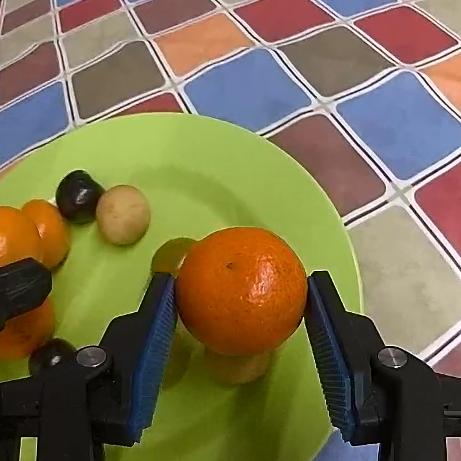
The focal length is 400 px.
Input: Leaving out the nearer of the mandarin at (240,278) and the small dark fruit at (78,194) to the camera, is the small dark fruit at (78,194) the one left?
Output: yes
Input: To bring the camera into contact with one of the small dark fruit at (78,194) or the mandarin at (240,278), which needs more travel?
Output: the small dark fruit
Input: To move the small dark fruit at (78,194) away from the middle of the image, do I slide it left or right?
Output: left
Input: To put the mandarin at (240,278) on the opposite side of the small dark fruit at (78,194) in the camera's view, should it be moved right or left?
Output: left
